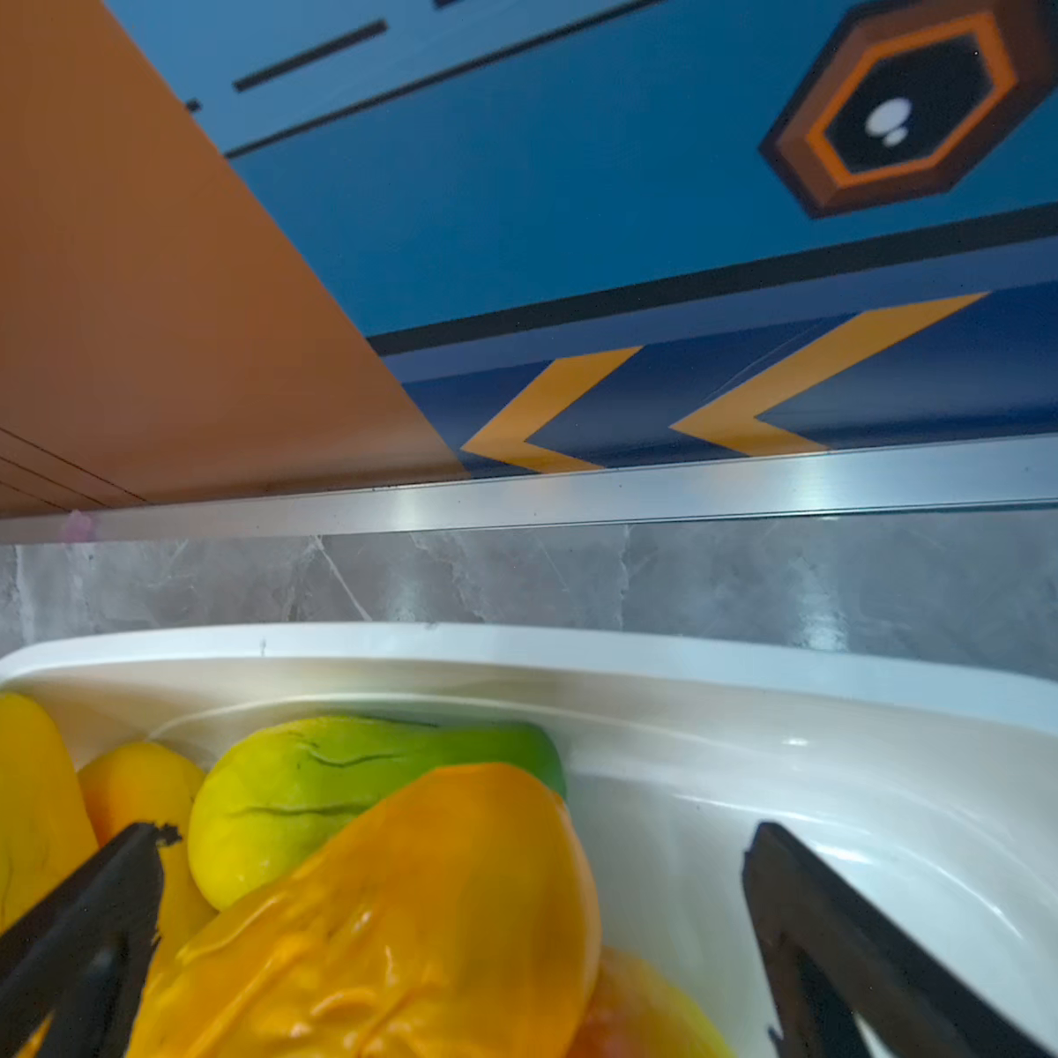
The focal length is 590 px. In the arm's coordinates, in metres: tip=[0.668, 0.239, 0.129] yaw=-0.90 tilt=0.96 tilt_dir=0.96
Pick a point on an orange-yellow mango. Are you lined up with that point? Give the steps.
Orange-yellow mango: pixel (402, 925)
Spot straight below the gripper: (506, 846)
Gap right in the picture ≈ -0.016 m
Gap up in the picture ≈ -0.012 m
Picture right, in the arm's axes = (cos(yaw), sin(yaw)) = (cos(-0.90), sin(-0.90)) = (0.622, -0.783)
Picture up, in the arm's axes = (-sin(yaw), cos(yaw)) = (0.783, 0.622)
Move = gap right * picture right + gap up * picture up = -0.016 * (0.622, -0.783) + (-0.012) * (0.783, 0.622) = (-0.019, 0.005) m
New position = tip + move = (0.668, 0.239) + (-0.019, 0.005) = (0.649, 0.244) m
Distance to move = sqrt((-0.019)^2 + 0.005^2) = 0.01965 m
Lined up (within 0.02 m)? 0.01965 < 0.02, so yes
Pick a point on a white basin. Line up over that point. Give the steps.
White basin: pixel (541, 645)
Spot straight below the gripper: (506, 846)
Gap right in the picture ≈ 0.009 m
Gap up in the picture ≈ 0.037 m
Picture right, in the arm's axes = (cos(yaw), sin(yaw)) = (cos(-0.90), sin(-0.90)) = (0.622, -0.783)
Picture up, in the arm's axes = (-sin(yaw), cos(yaw)) = (0.783, 0.622)
Move = gap right * picture right + gap up * picture up = 0.009 * (0.622, -0.783) + 0.037 * (0.783, 0.622) = (0.035, 0.016) m
New position = tip + move = (0.668, 0.239) + (0.035, 0.016) = (0.703, 0.255) m
Distance to move = sqrt(0.035^2 + 0.016^2) = 0.038 m
Already lined up (within 0.02 m)? 0.038 >= 0.02, so no
